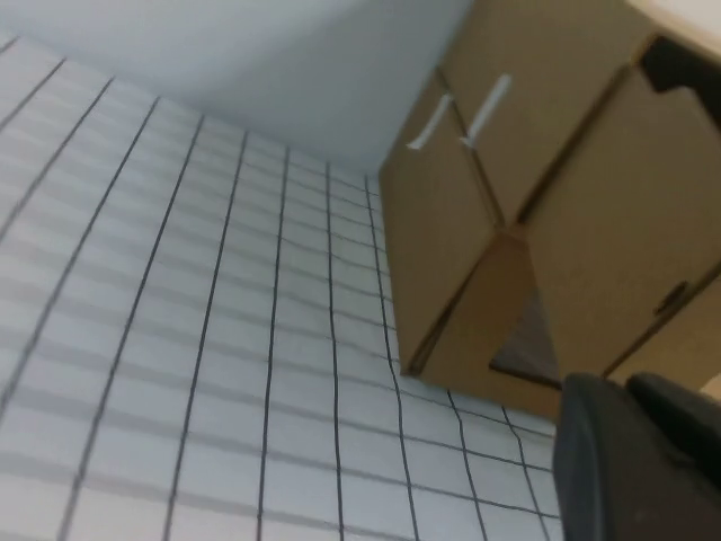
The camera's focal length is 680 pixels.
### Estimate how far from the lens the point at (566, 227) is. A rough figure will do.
38 cm

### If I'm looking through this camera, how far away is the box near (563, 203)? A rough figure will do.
39 cm

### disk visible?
nope

